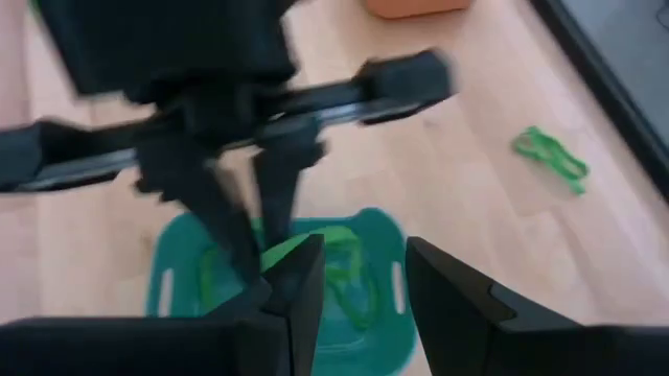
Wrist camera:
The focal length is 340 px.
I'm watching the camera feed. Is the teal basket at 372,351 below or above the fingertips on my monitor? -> below
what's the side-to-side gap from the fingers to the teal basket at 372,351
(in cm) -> 1.3 centimeters to the right
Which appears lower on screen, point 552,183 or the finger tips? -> the finger tips
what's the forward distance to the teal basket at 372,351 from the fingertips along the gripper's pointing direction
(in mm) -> 80 millimeters
